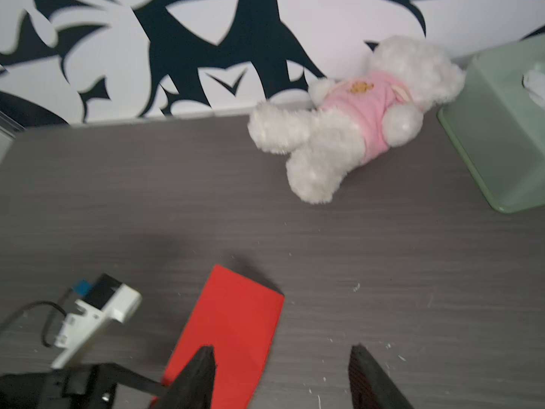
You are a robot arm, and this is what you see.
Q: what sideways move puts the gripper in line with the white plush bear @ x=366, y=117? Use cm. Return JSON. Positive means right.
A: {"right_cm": 10.2}
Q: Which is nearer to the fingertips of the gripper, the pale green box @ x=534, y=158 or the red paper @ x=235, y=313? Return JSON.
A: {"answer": "red paper"}
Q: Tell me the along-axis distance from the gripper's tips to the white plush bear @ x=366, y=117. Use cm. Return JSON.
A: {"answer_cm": 28.9}
